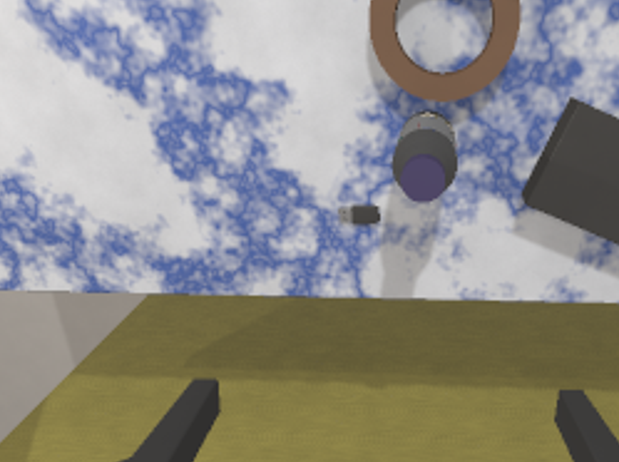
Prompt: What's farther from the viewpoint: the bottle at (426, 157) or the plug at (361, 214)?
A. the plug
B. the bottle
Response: A

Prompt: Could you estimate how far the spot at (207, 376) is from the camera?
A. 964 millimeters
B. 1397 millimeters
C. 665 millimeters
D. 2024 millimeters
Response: A

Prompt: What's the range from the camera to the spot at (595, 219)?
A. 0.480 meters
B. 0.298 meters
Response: A

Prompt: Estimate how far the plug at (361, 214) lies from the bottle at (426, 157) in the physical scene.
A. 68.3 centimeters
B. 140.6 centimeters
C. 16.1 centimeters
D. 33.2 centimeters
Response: C

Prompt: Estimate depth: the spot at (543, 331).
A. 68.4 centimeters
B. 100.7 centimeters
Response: B

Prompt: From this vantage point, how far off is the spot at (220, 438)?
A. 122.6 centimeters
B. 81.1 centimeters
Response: B

